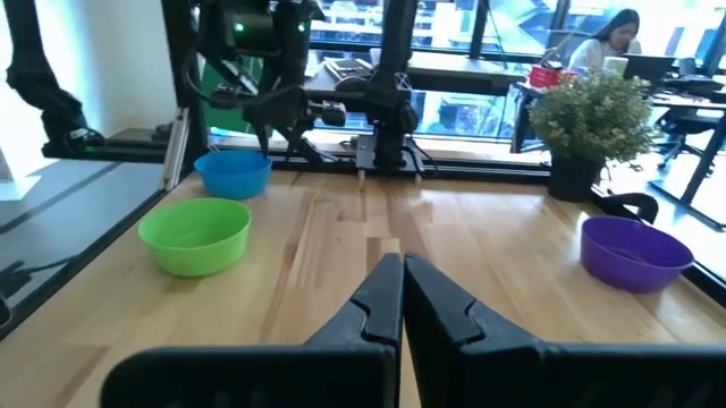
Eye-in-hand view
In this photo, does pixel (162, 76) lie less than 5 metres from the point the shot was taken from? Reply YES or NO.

YES

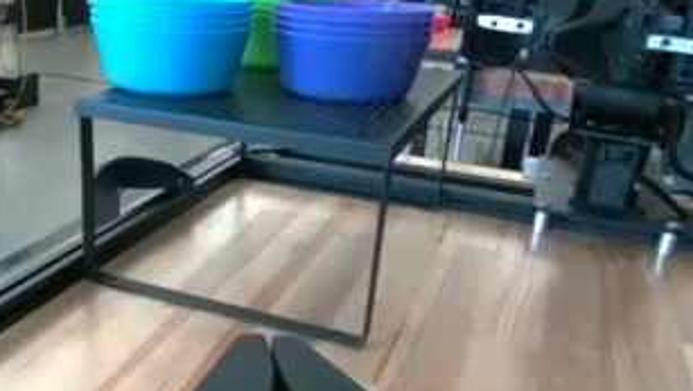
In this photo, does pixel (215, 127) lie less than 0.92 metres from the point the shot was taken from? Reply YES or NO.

YES

